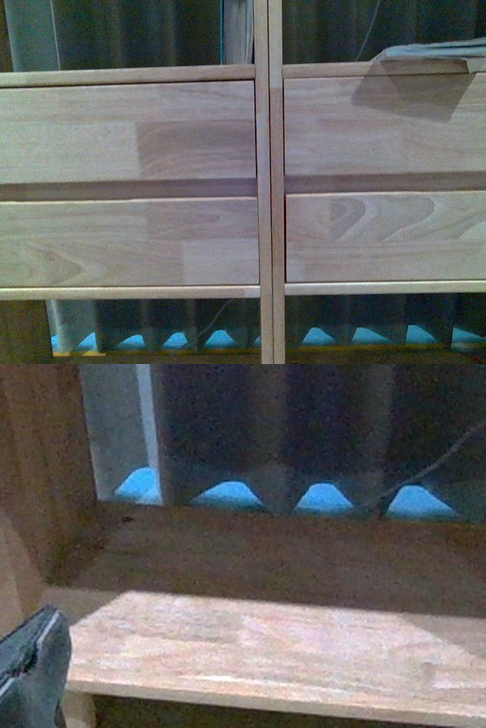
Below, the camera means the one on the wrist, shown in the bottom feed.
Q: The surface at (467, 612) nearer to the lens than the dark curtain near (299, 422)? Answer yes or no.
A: Yes.
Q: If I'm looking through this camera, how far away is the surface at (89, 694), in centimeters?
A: Depth: 71.5cm.
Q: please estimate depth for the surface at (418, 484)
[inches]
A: Its depth is about 34.4in.
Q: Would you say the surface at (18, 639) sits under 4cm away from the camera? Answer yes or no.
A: No.
